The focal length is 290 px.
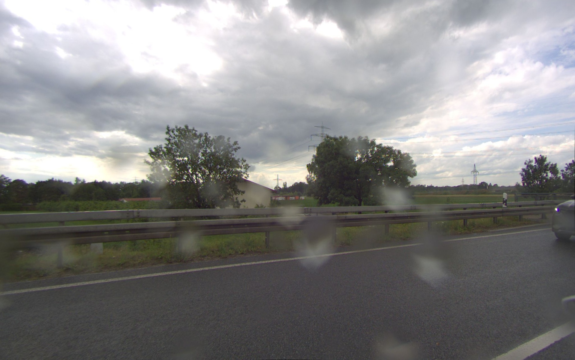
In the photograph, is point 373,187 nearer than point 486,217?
No

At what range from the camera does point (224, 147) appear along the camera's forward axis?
25376mm

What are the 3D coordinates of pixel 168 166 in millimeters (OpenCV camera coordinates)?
(-11060, -1401, 26842)

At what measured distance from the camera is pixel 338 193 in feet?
107

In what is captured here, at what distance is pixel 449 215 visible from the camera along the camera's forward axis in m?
10.0

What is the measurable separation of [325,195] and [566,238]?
2748 centimetres

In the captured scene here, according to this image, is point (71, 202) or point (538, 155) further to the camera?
point (71, 202)

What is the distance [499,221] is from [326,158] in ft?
79.7

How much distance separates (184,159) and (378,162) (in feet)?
68.1

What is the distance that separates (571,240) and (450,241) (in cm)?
391

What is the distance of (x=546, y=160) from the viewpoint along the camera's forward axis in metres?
52.1

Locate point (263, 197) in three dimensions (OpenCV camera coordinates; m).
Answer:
(-6.60, 3.62, 73.30)

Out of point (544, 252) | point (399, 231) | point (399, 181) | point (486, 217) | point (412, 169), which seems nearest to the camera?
point (544, 252)

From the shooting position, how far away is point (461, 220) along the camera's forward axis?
11.0 metres

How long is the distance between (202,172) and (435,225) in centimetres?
2190

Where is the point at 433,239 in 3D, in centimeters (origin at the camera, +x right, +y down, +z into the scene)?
(392, 149, 802)

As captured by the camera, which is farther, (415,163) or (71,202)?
(71,202)

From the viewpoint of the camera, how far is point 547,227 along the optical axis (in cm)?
1038

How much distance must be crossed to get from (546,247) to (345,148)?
2710 cm

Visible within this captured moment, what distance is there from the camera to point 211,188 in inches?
972

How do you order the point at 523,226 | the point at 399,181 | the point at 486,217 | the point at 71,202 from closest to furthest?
the point at 523,226 → the point at 486,217 → the point at 399,181 → the point at 71,202

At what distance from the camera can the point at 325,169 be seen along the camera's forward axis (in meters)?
34.2

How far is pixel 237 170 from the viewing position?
2593cm
